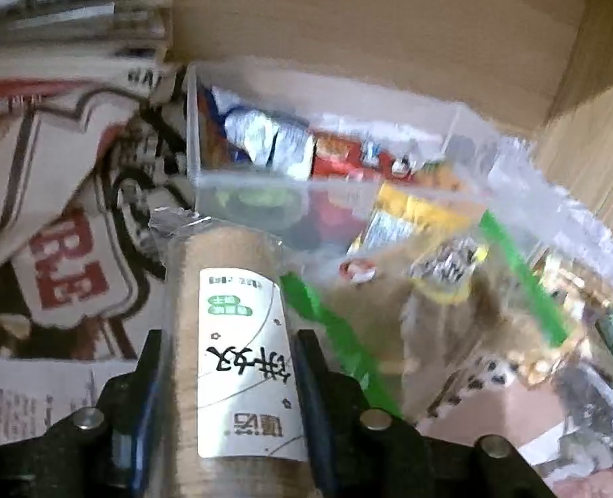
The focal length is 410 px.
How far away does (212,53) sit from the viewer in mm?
336

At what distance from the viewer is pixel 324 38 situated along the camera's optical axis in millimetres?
357

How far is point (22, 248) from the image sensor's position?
0.19 m

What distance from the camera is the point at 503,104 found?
46.6 centimetres

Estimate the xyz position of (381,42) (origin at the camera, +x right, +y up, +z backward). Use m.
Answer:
(0.084, 0.206, -0.375)

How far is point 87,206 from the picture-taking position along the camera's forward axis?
225 mm

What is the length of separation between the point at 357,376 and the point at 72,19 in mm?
243

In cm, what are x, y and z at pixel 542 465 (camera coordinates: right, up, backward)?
(13.4, -11.5, -17.2)

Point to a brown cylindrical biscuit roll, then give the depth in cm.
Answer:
(231, 374), 9.0 cm

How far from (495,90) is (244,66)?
315 millimetres

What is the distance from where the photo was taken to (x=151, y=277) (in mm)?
208

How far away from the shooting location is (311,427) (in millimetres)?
85

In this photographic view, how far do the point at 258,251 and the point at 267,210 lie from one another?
0.205 feet

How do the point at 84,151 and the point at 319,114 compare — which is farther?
the point at 319,114

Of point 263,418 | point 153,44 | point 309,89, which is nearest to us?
point 263,418

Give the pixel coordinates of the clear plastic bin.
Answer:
[254, 188]

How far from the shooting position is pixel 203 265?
0.394ft

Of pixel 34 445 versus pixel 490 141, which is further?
pixel 490 141

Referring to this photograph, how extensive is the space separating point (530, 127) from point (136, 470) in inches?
23.73
